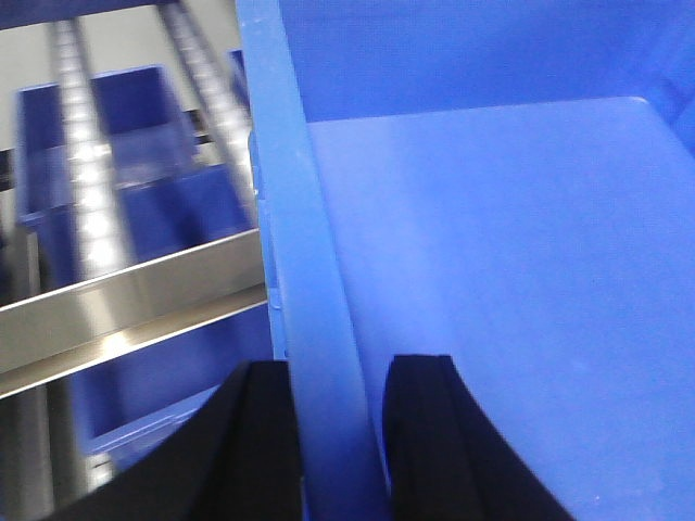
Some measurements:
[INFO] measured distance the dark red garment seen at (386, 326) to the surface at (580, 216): not in the image
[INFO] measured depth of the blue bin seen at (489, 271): 31.9 centimetres
